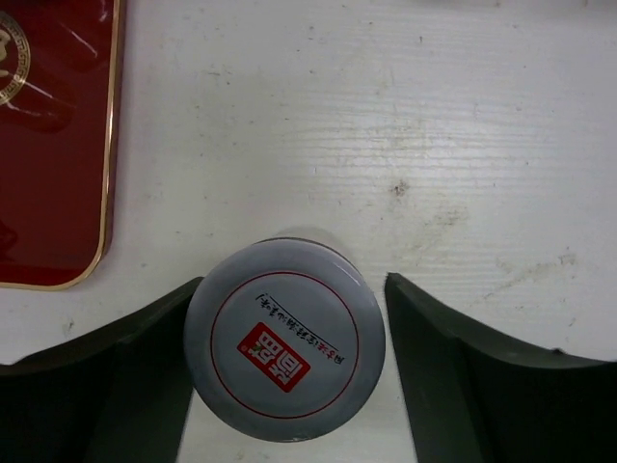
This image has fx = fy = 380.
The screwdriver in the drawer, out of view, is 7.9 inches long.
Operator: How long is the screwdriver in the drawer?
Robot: 7.9 inches
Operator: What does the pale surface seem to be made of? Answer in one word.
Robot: Wood
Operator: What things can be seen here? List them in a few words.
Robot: Round grey-topped container, dark red tray, dark gripper fingers, pale surface
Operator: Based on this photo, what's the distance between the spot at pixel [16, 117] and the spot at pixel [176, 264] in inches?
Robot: 4.7
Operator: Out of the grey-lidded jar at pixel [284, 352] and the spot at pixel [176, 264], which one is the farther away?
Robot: spot at pixel [176, 264]
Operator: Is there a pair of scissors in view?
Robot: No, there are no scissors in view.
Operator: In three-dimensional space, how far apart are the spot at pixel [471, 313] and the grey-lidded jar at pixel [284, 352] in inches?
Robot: 5.4
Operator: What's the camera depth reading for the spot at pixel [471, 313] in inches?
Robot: 8.1
